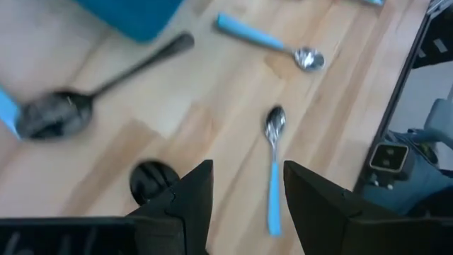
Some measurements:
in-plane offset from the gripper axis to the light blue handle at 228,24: left 10 millimeters; up 78 millimeters
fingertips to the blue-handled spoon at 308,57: 242 millimeters
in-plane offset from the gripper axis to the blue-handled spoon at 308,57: right 95 millimeters; up 42 millimeters
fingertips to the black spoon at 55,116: 160 millimeters
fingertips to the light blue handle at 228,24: 196 millimeters
